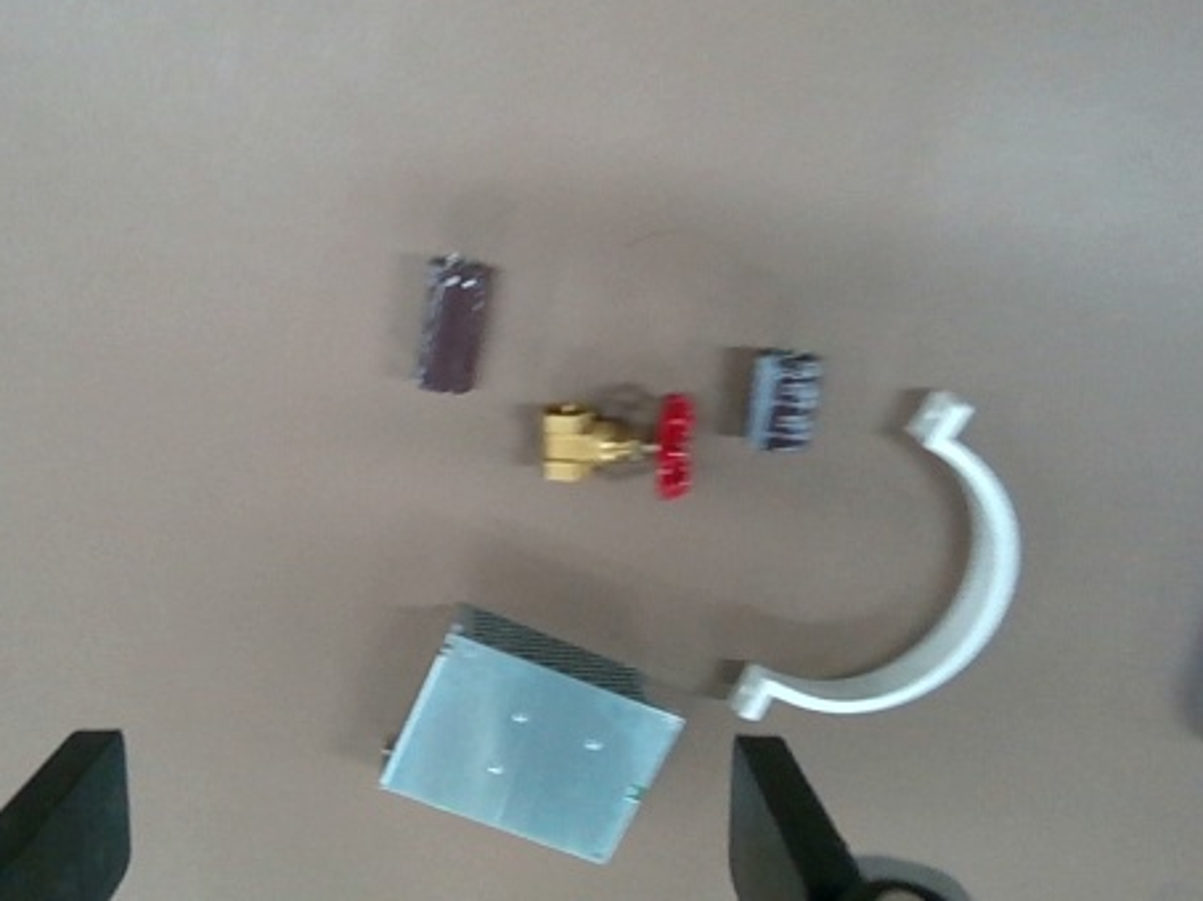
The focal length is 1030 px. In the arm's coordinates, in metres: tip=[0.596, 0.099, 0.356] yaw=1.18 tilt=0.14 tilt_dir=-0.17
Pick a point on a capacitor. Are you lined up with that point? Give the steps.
Capacitor: at (457, 324)
Going straight down, the gripper lands at: (448, 374)
Error right in the picture ≈ 0.004 m
Error up in the picture ≈ 0.024 m
Picture right, in the arm's axes = (cos(yaw), sin(yaw)) = (cos(1.18), sin(1.18)) = (0.381, 0.925)
Picture up, in the arm's axes = (-sin(yaw), cos(yaw)) = (-0.925, 0.381)
Move = error right × picture right + error up × picture up = 0.004 × (0.381, 0.925) + 0.024 × (-0.925, 0.381) = (-0.021, 0.013) m
Target = tip + move = (0.596, 0.099) + (-0.021, 0.013) = (0.575, 0.112) m
Distance to move = √((-0.021)² + 0.013²) = 0.025 m
Lined up (within 0.02 m)? 0.025 ≥ 0.02, so no
